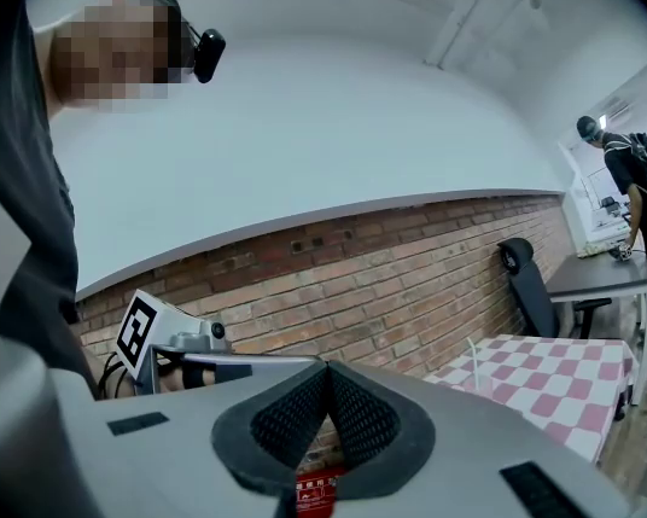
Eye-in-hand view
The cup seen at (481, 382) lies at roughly 33.1 cm from the camera.
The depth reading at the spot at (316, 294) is 61.7 cm.
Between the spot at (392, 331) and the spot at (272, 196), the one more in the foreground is the spot at (272, 196).
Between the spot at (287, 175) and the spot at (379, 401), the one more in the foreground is the spot at (379, 401).
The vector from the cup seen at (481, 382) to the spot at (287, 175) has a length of 81.9 cm.
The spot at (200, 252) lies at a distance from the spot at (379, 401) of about 72.4 cm.
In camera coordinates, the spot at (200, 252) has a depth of 60.2 cm.
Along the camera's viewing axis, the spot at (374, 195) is 57.0 cm out.
